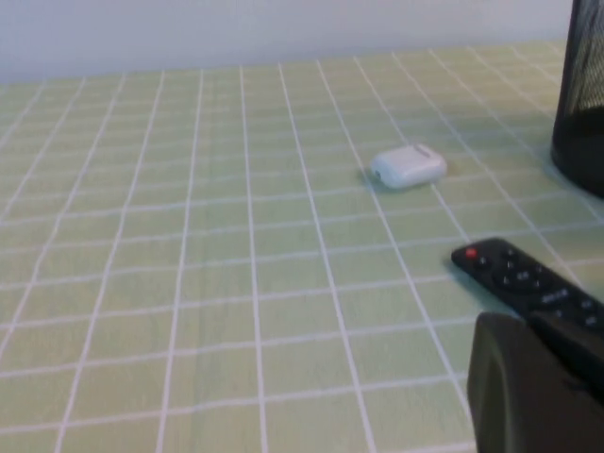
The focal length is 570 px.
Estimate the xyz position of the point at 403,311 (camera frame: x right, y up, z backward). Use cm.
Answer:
(6.0, -4.5, -32.9)

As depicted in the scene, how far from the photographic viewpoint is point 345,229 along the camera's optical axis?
403mm

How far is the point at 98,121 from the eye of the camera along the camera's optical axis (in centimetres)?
60.0

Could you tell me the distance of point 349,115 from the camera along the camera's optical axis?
57.4 cm

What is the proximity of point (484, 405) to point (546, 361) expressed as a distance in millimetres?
20

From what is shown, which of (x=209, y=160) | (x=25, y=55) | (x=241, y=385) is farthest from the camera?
(x=25, y=55)

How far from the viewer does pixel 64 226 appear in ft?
1.411

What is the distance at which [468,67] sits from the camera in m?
0.670

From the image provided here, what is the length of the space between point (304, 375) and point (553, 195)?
0.806ft

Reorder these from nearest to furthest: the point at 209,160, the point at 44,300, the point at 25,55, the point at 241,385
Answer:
1. the point at 241,385
2. the point at 44,300
3. the point at 209,160
4. the point at 25,55

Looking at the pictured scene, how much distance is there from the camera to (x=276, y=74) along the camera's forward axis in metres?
0.693

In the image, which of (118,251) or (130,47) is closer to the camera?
(118,251)

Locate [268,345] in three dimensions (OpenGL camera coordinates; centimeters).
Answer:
(-1.7, -6.1, -31.4)

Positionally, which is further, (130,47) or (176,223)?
(130,47)

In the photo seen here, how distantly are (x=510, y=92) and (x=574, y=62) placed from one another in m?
0.139

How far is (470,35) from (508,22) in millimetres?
49

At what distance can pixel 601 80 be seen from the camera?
49.5cm

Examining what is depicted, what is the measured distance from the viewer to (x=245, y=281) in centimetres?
36.2

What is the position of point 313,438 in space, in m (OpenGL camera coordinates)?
(0.007, -0.094, -0.264)

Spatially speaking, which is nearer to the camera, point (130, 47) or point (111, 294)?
point (111, 294)

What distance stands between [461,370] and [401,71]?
0.467m

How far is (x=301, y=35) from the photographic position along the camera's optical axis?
0.715 metres

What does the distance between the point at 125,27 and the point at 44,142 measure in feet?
0.667
